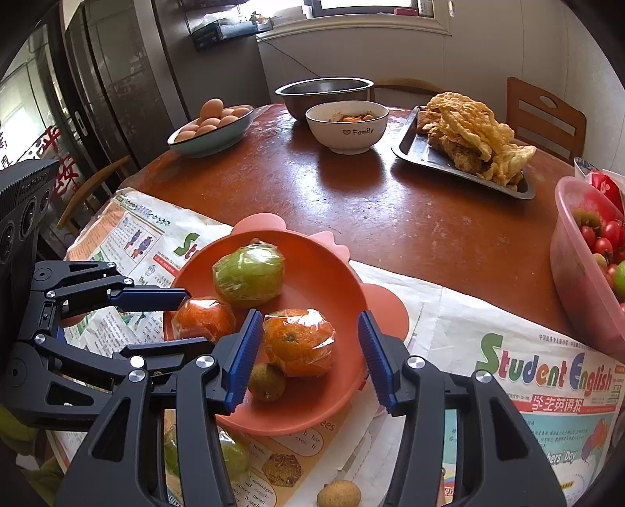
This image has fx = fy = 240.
Hey, how wide's the green fruit at [248, 277]?
A. 49 centimetres
B. 5 centimetres
C. 11 centimetres
D. 23 centimetres
B
Pick the farther one: the steel bowl at [300, 96] or the white bowl at [352, 138].
A. the steel bowl
B. the white bowl
A
Which has more distance from the camera: the green fruit at [248, 277] or the orange at [298, 337]?
A. the orange
B. the green fruit
B
